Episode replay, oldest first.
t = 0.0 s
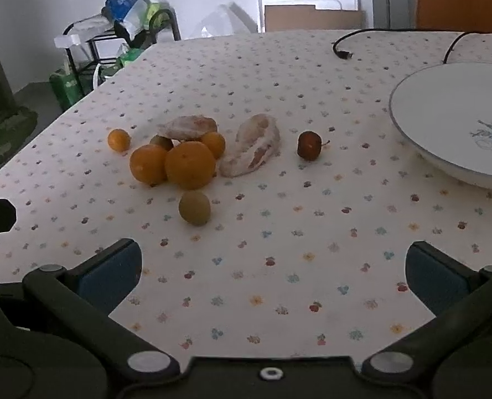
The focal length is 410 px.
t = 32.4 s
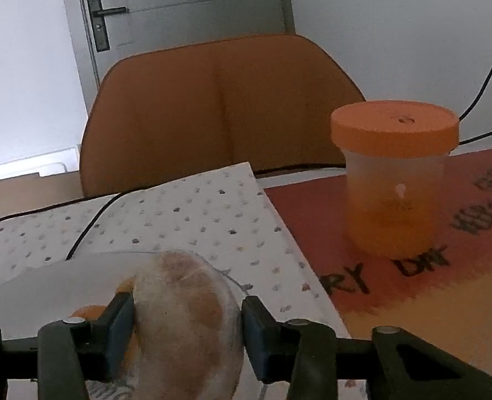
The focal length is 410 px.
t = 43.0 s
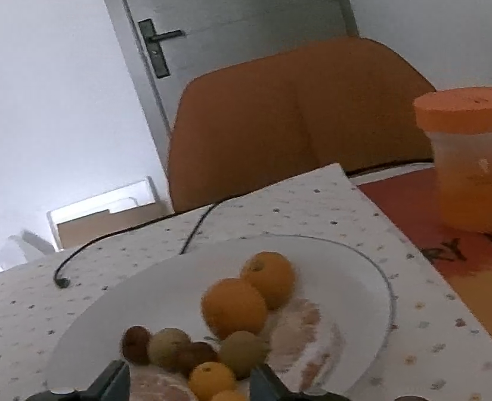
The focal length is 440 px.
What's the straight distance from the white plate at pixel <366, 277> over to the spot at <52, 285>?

I'd say 34.3 cm.

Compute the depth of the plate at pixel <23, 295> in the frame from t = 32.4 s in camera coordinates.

It's 24.6 cm away.

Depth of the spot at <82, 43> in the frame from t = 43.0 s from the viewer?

Roughly 155.2 cm.

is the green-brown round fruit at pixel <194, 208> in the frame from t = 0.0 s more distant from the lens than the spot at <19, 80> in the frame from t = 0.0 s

no

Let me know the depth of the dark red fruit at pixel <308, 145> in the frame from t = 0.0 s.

Approximately 35.1 cm.

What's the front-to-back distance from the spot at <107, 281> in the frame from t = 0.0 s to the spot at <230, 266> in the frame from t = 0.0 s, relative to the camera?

17.7 cm farther.

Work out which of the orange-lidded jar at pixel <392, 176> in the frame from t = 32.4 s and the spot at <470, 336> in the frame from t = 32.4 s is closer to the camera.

That would be the spot at <470, 336> in the frame from t = 32.4 s.

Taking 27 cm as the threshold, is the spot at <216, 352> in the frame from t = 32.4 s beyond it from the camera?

no

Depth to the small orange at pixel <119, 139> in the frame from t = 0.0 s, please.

It's about 42.2 cm away.

